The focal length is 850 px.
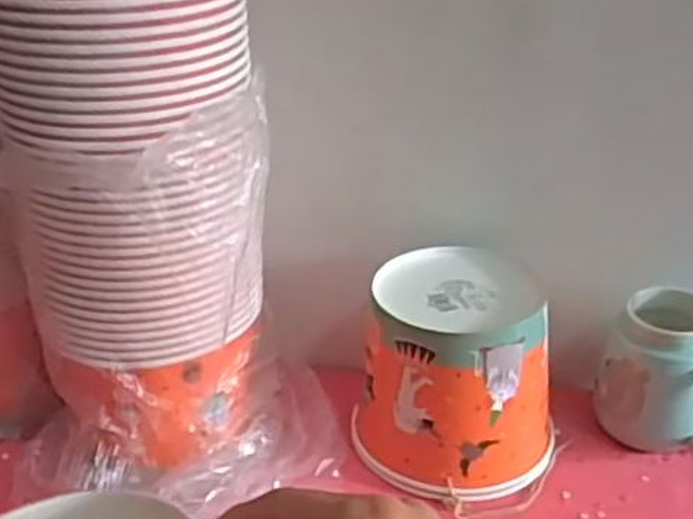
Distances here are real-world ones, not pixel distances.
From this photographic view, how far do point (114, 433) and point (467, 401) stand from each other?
0.838 feet

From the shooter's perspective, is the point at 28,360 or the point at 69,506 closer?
the point at 69,506

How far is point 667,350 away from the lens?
637 millimetres

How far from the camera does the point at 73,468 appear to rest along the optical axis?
608 mm

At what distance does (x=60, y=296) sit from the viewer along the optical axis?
56.9 cm

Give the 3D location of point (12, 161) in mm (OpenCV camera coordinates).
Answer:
(-209, -60, 536)

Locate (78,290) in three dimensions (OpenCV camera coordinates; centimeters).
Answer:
(-17.5, 2.1, 55.2)

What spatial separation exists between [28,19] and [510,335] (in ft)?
1.228

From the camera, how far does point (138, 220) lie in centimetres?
51.6

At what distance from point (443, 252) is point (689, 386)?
0.702 ft

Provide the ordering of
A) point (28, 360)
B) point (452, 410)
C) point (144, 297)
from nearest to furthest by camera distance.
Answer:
point (144, 297)
point (452, 410)
point (28, 360)

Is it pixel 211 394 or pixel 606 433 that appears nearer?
pixel 211 394

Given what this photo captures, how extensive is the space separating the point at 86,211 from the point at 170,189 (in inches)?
2.37

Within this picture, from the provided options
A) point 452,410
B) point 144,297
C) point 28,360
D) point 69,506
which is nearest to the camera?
point 69,506

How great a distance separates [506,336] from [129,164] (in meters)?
0.285

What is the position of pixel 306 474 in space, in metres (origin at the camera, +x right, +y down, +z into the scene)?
(-0.030, 0.161, 0.620)

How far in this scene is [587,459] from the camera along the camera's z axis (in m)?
0.680

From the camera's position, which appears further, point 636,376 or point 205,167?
point 636,376

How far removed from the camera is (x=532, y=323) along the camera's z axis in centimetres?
61.1

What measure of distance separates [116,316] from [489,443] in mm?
285

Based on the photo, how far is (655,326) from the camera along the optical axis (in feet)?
2.119

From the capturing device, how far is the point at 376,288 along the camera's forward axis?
0.644 meters

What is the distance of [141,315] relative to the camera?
1.811 feet
